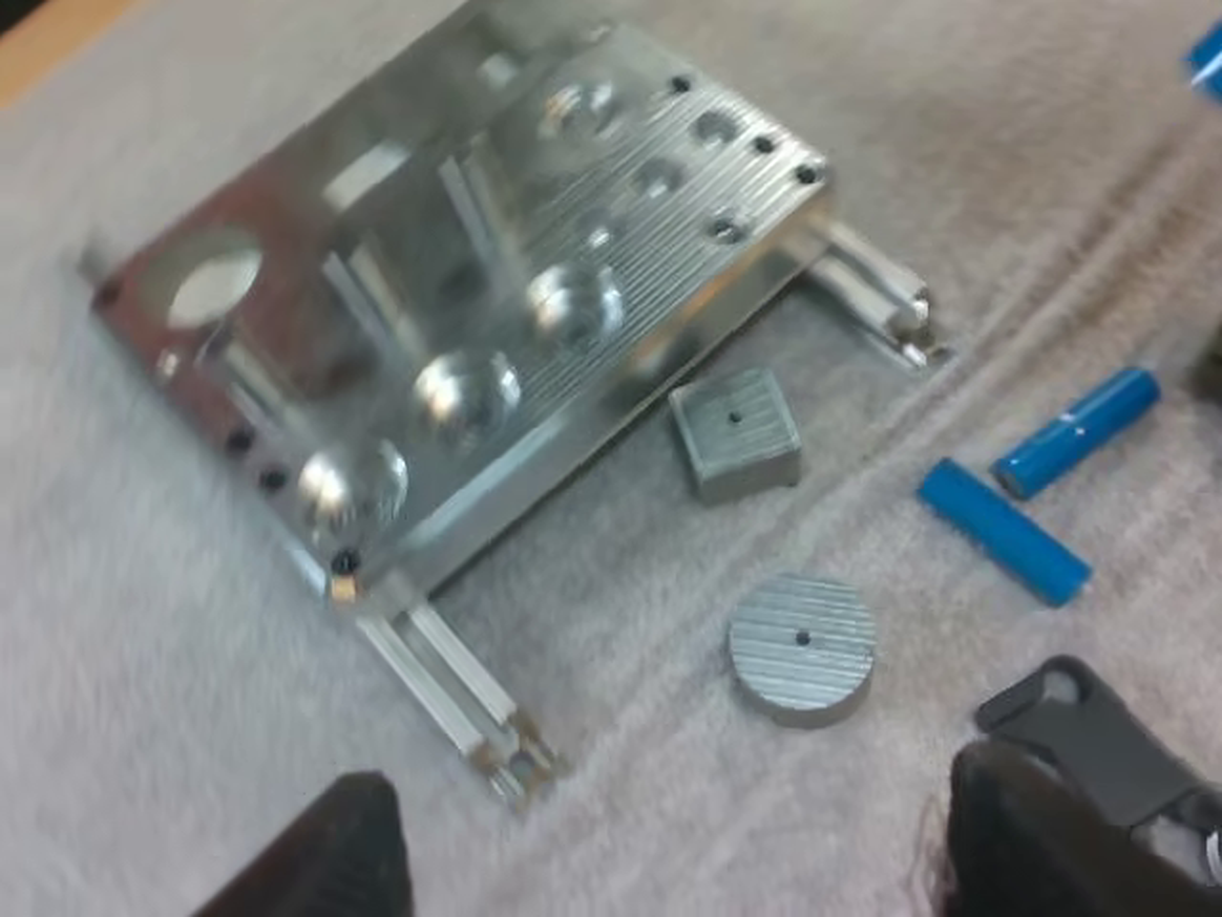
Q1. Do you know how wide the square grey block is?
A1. 4.2 cm

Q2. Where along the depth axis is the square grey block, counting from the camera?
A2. 43.0 cm

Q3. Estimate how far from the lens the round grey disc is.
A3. 39.4 cm

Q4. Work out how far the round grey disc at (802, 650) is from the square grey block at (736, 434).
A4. 8.5 cm

